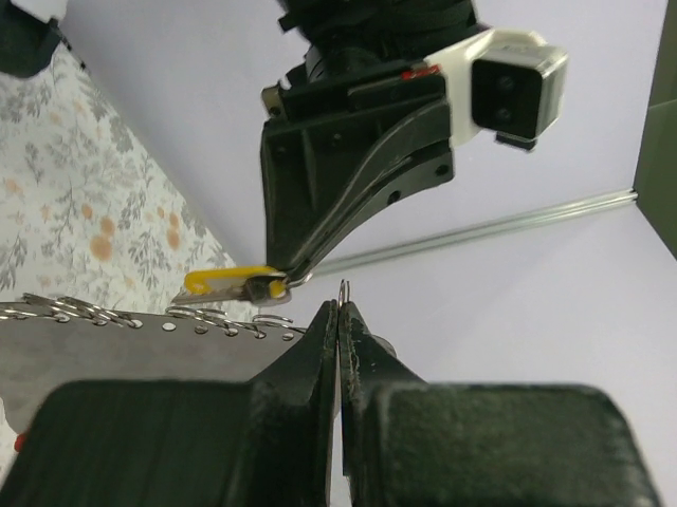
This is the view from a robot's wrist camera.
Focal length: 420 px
- Depth difference? the spot at (592, 17) vs. the spot at (43, 249). Measure in centimetres.
- 17.8 cm
- What's the depth of the spot at (361, 288) in this frame (centimetres)?
- 104.2 cm
- Please tell me the depth of the spot at (425, 88) as seen from the camera. Measure in centimetres.
- 20.7 cm
- please estimate depth for the spot at (592, 83)
Measure in centimetres.
- 76.5 cm
- The spot at (603, 96) and the spot at (287, 153): which is further from the camera?
- the spot at (603, 96)
- Say how far the spot at (603, 96) is from the spot at (425, 88). Measure in centimetres.
- 77.0 cm
- Please give distance of the spot at (287, 153) from the spot at (43, 249). Measure in centimetres.
- 44.2 cm
